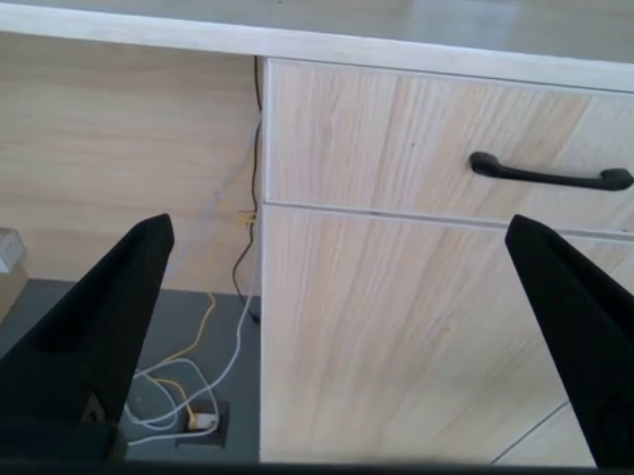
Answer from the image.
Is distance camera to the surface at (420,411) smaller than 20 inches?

no

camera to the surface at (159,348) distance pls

46.5 inches

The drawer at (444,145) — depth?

12.7 inches

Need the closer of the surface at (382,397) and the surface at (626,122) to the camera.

the surface at (626,122)

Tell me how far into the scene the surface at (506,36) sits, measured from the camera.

11.8 inches

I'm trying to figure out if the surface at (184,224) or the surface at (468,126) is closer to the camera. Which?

the surface at (468,126)

